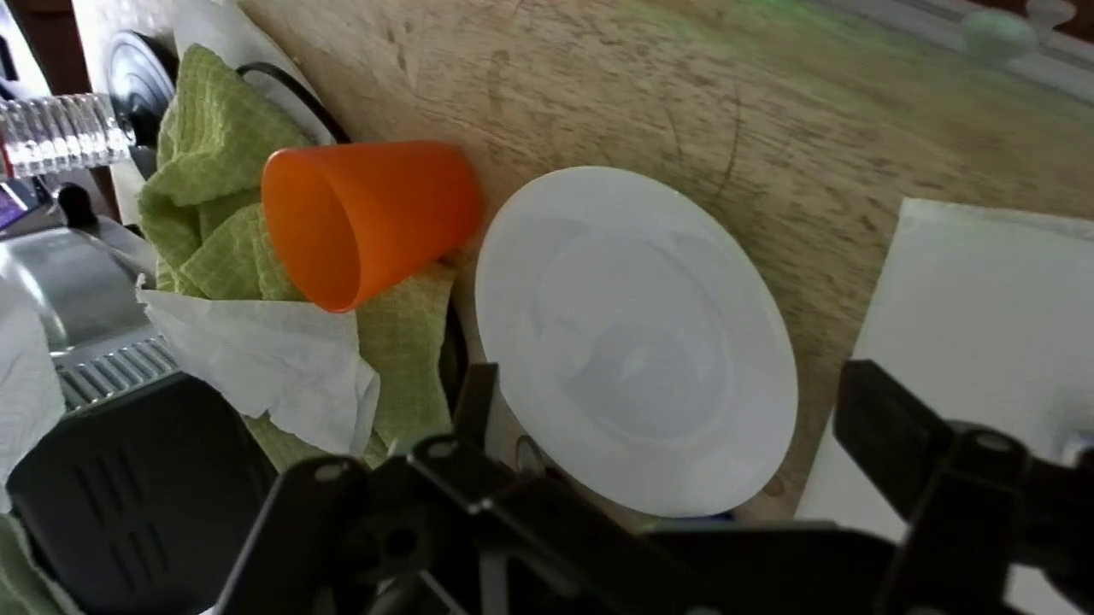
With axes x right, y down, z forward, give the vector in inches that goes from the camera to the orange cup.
(-2.9, -1.6, 10.4)
